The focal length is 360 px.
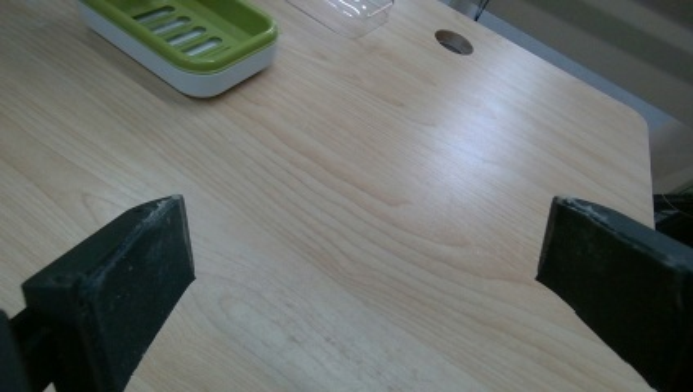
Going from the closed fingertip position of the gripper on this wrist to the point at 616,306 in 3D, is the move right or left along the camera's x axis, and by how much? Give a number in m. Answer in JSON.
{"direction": "right", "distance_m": 0.045}

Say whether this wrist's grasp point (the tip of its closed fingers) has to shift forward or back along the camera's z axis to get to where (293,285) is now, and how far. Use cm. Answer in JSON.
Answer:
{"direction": "forward", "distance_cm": 8.4}

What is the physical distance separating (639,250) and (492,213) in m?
0.210

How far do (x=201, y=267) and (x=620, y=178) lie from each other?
37.7cm

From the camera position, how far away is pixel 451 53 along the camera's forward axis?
39.7 centimetres

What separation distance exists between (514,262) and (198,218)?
0.684 ft

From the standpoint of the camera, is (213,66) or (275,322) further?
(213,66)

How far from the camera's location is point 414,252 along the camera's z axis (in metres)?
0.229

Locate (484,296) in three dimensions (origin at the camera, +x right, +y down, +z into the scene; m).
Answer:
(0.088, 0.064, 0.224)

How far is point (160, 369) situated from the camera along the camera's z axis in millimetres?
157

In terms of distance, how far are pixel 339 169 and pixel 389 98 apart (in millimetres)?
102

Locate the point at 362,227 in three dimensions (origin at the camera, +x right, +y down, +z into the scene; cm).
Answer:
(1.0, 2.1, 22.9)

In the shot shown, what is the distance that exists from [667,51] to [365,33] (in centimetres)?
134.7

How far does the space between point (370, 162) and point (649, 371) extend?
0.692 ft

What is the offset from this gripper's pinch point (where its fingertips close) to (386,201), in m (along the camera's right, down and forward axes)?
(0.019, -0.002, 0.135)

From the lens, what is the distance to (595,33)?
4.010 feet

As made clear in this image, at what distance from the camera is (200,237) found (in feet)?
0.649

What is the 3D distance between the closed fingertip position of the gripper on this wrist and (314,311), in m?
0.099

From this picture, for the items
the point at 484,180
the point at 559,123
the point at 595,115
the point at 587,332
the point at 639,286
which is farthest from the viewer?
the point at 595,115

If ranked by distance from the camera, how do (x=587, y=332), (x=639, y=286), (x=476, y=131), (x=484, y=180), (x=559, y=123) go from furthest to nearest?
(x=559, y=123)
(x=476, y=131)
(x=484, y=180)
(x=587, y=332)
(x=639, y=286)

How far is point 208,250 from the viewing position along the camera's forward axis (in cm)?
19.5

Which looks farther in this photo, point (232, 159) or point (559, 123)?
point (559, 123)

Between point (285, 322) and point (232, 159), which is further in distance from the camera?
point (232, 159)

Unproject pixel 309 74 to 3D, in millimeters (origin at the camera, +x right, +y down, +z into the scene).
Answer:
(-31, -105, 307)

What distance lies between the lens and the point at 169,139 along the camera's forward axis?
231 millimetres

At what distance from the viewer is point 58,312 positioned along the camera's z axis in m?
0.053

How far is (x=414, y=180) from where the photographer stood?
266 mm
